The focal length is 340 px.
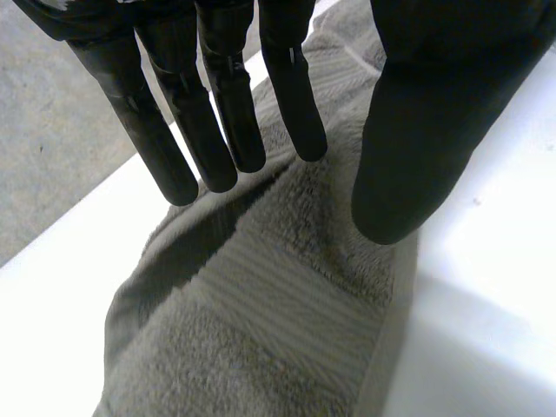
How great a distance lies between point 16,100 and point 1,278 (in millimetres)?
270

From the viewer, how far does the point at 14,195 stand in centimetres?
54.4

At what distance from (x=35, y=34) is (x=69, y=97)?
0.096m

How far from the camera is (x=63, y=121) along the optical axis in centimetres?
55.9

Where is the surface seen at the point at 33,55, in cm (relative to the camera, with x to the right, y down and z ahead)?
(-37.7, -24.0, 51.9)

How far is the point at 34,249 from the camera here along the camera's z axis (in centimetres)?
51.4

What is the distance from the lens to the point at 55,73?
53.8 centimetres

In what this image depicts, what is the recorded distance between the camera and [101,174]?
60.6 cm

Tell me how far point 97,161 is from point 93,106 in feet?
0.306

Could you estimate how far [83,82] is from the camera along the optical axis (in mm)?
562

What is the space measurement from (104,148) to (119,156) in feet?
0.092

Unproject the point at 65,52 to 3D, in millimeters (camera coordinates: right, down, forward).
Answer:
(-341, -254, 540)

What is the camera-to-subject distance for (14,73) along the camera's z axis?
0.511 m

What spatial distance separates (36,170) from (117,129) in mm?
145

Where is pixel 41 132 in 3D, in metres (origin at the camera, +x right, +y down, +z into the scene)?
(-0.383, -0.127, 0.545)

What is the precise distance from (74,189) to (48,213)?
2.22 inches

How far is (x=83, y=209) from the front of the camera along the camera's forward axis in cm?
54.3

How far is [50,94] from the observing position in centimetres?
54.1
